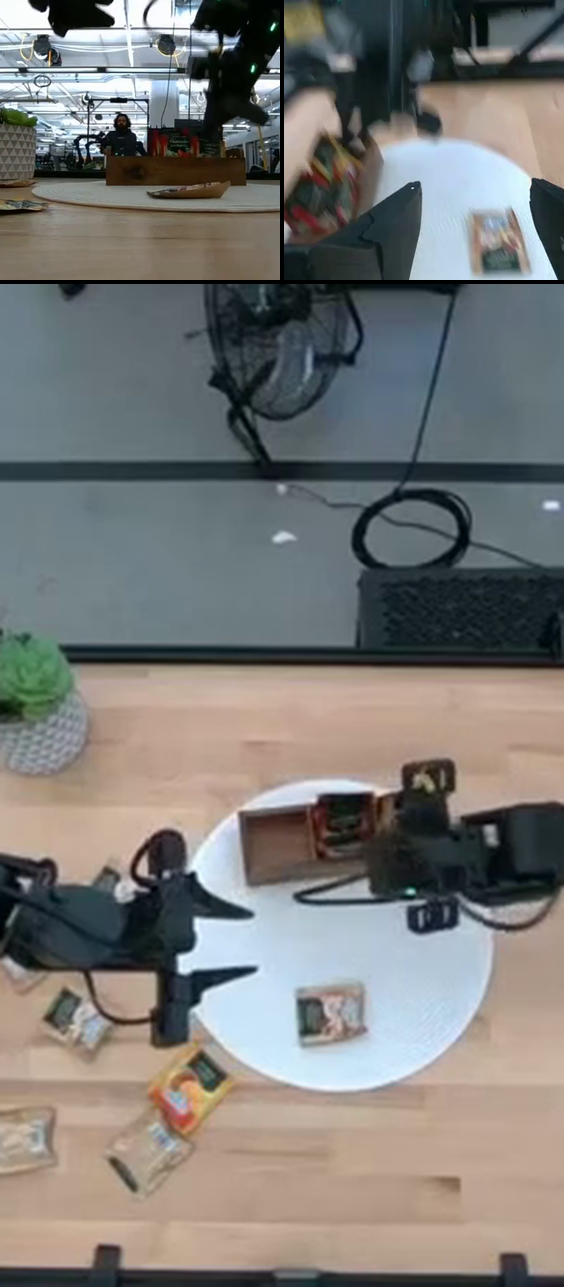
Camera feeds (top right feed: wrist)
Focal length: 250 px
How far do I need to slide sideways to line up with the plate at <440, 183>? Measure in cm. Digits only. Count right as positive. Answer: -2.5
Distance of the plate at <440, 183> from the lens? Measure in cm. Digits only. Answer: 38.0
